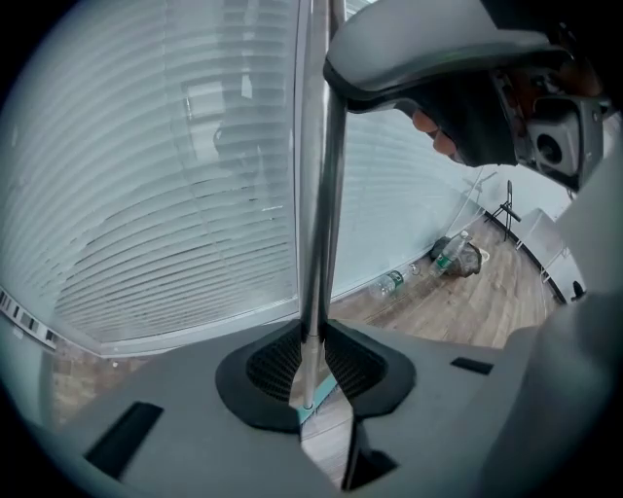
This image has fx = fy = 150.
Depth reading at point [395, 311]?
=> Looking through the camera, point [395, 311] is about 63.8 cm away.
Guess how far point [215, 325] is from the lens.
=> Seen from the camera, point [215, 325] lies at a depth of 44.7 cm.
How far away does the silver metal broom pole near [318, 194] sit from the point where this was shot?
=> Looking through the camera, the silver metal broom pole near [318, 194] is about 7.3 cm away.
